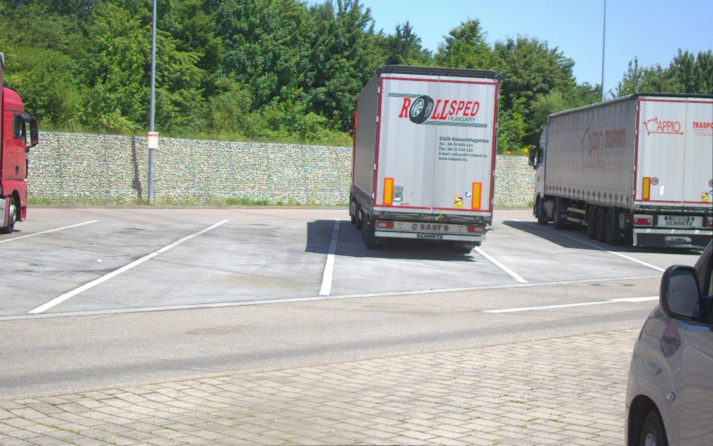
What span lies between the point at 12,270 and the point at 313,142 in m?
36.7

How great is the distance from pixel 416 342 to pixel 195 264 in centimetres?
1091

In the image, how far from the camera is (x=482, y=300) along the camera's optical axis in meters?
18.7

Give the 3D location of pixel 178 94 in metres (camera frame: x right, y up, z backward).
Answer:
(-7.22, 5.05, -52.39)

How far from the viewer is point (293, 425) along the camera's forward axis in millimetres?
7615

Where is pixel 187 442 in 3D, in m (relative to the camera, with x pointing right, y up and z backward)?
(-0.93, -1.24, -7.10)

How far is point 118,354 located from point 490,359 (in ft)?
11.2

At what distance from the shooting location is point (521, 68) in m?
72.2

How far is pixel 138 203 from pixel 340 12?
60.4 feet

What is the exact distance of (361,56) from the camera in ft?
201

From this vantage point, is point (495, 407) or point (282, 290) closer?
point (495, 407)

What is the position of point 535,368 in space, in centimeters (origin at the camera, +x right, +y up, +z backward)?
(146, -120, -1025)

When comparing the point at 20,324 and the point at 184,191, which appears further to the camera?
the point at 184,191

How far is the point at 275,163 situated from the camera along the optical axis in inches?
2087

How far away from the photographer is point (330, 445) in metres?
7.07

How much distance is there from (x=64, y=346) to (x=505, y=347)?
418 centimetres

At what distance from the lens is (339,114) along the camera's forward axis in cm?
6062

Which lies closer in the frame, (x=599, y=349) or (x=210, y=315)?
(x=599, y=349)

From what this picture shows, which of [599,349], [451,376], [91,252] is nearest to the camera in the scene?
[451,376]

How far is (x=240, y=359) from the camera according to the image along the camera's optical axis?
11.2 m

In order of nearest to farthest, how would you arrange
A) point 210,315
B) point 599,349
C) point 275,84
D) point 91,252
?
1. point 599,349
2. point 210,315
3. point 91,252
4. point 275,84

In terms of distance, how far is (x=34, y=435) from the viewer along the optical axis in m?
7.22

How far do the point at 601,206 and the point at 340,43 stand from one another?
80.8 feet
